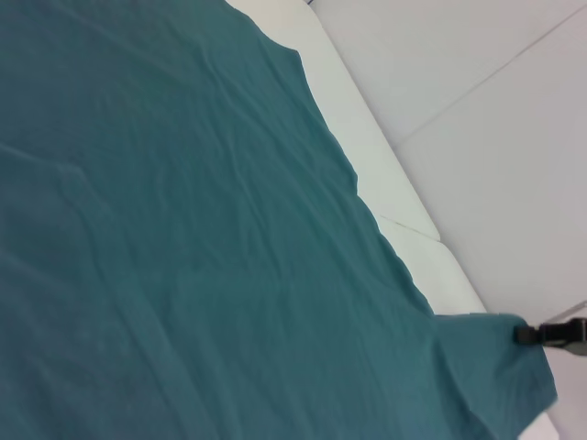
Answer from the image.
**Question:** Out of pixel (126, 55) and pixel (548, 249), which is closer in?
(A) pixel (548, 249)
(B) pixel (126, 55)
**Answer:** (B) pixel (126, 55)

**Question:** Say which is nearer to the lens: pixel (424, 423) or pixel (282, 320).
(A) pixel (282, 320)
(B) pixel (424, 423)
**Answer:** (A) pixel (282, 320)

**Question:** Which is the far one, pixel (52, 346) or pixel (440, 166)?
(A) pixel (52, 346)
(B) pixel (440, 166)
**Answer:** (B) pixel (440, 166)

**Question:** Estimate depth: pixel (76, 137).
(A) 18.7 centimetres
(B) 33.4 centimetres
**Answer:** (B) 33.4 centimetres

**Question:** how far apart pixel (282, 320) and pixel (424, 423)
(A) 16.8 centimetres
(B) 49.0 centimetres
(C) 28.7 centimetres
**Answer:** (A) 16.8 centimetres

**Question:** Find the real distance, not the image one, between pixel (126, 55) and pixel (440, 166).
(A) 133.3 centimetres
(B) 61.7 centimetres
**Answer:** (B) 61.7 centimetres

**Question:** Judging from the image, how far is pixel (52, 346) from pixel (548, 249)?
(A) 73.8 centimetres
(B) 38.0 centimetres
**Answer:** (A) 73.8 centimetres

